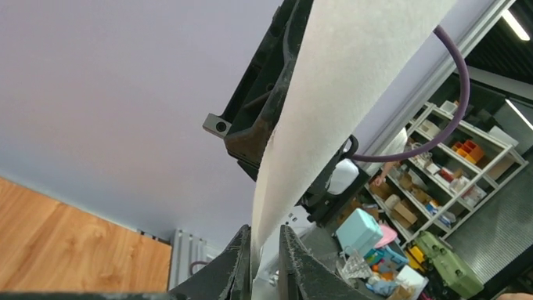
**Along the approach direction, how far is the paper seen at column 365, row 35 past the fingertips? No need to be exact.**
The paper seen at column 365, row 35: 2 centimetres.

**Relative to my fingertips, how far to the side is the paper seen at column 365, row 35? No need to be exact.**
For the paper seen at column 365, row 35: 3 centimetres to the right.

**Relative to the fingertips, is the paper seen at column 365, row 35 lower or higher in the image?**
The paper seen at column 365, row 35 is higher in the image.

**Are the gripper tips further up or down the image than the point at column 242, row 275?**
The gripper tips are further up in the image.

